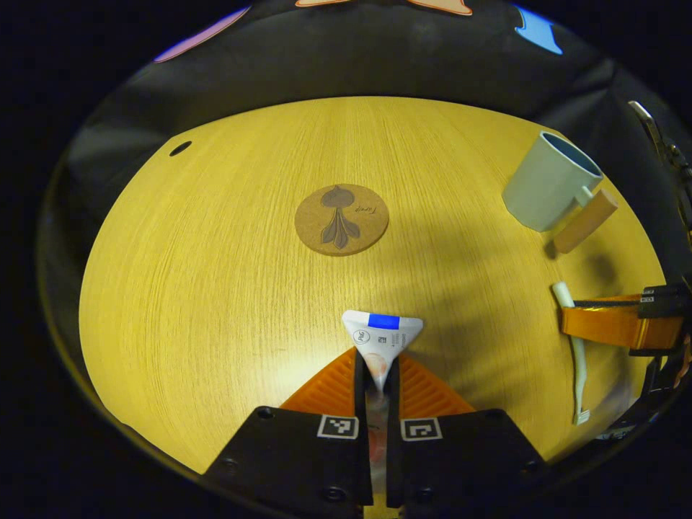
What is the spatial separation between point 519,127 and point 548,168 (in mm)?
406

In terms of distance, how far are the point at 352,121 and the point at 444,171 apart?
0.618 ft

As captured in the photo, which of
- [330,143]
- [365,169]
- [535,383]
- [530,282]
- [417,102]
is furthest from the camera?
[417,102]

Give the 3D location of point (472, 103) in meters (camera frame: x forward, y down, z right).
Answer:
(0.377, -0.444, 0.287)

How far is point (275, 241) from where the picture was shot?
0.646ft

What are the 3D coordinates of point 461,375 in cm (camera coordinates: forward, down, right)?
(12.7, 9.2, 7.7)

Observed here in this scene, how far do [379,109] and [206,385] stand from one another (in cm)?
50.2

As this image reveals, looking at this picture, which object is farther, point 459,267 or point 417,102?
point 417,102

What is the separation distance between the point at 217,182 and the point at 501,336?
355 millimetres

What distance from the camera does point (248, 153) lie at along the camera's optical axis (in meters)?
0.278

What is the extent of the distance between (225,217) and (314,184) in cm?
10.2

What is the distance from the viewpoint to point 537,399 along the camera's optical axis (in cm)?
10.1

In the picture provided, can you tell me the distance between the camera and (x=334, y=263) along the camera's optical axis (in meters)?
0.182

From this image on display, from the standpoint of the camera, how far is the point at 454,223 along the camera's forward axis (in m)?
0.191

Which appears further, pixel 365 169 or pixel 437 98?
pixel 437 98

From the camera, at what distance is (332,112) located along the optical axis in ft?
1.096

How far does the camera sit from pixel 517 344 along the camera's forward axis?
0.427ft

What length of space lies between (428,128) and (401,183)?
0.176m

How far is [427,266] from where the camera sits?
0.565 feet

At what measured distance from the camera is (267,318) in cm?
16.3

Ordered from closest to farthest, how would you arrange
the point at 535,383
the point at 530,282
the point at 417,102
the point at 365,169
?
the point at 535,383, the point at 530,282, the point at 365,169, the point at 417,102

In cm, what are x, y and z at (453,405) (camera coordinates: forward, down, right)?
(7.4, 7.4, 4.4)
